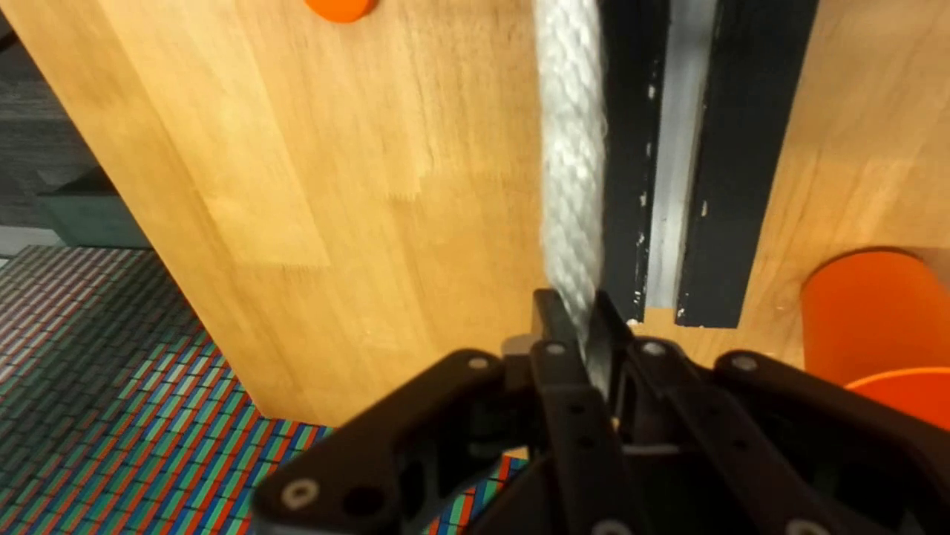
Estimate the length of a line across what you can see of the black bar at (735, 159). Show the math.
Physical size ≈ 2.7 cm
Opposite edges: (699, 151), (775, 168)
Size in pixels = √((775 − 699)² + (168 − 151)²) = 78 px
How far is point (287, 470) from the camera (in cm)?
8.9
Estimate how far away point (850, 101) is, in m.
0.226
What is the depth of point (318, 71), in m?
0.276
